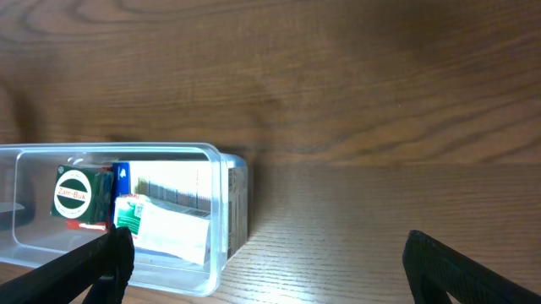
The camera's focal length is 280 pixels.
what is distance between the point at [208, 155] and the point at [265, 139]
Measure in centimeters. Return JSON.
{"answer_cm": 10.0}
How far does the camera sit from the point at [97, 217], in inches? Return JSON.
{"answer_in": 12.6}
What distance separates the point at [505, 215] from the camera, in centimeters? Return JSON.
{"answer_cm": 25.1}
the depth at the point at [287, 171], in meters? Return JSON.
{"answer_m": 0.313}
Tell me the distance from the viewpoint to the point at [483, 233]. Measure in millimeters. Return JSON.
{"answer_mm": 255}
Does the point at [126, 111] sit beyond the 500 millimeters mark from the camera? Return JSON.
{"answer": false}
